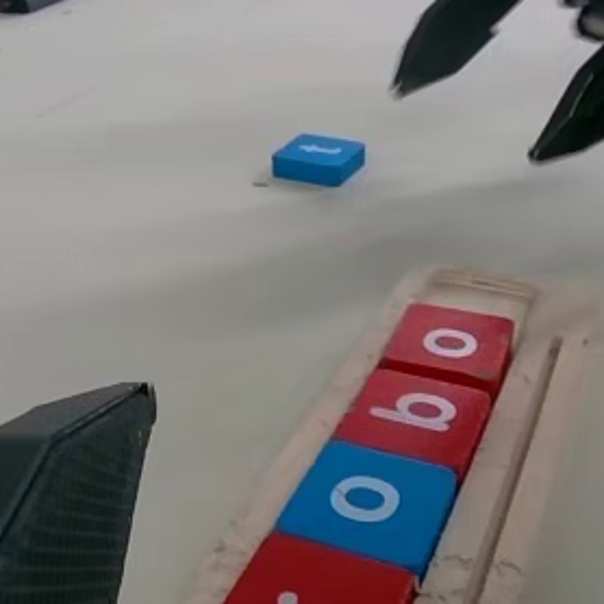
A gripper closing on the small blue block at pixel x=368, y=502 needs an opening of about 0.031m.
